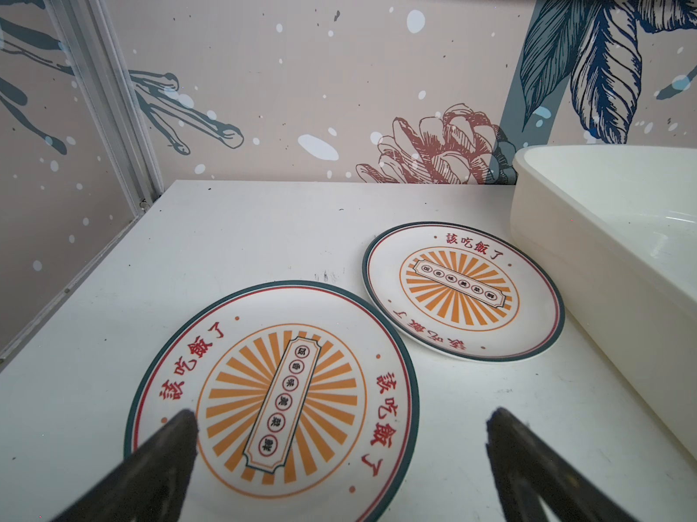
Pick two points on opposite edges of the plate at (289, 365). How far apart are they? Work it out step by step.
Real span ≈ 18.4 cm
Opposite edges: (133, 400), (417, 400)
Apparent span = 417 − 133 = 284 px
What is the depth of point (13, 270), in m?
0.286
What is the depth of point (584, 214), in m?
0.223
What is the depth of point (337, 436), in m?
0.186
